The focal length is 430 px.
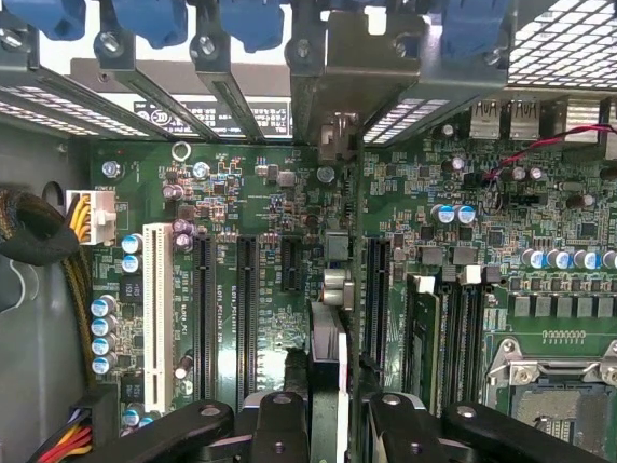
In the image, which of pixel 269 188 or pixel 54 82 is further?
pixel 269 188

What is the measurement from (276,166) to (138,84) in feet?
0.325

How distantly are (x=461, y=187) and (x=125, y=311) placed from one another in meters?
0.170

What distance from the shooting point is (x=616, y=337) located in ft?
0.687

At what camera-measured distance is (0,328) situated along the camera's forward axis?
151mm

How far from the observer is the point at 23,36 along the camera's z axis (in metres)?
0.088

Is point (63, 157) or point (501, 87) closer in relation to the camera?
point (501, 87)

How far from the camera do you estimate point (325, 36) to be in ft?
0.297

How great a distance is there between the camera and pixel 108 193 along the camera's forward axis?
190 millimetres

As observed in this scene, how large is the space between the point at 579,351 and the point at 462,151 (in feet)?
0.382

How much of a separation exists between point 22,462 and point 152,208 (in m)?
0.114

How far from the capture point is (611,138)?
174 millimetres

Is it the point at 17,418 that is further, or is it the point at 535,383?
the point at 535,383

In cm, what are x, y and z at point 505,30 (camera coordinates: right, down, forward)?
(4.2, -4.3, 8.9)

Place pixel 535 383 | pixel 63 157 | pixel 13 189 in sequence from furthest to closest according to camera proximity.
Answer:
pixel 535 383 > pixel 63 157 > pixel 13 189

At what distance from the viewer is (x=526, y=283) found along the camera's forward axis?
206mm

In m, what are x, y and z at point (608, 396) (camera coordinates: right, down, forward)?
(0.151, 0.083, 0.210)

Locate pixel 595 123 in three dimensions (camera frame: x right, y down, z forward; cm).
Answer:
(12.0, -4.5, 17.6)

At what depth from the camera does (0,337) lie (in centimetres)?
15.1

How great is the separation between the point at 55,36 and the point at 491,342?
0.687ft

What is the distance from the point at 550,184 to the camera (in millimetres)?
204

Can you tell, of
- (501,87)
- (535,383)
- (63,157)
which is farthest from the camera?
(535,383)
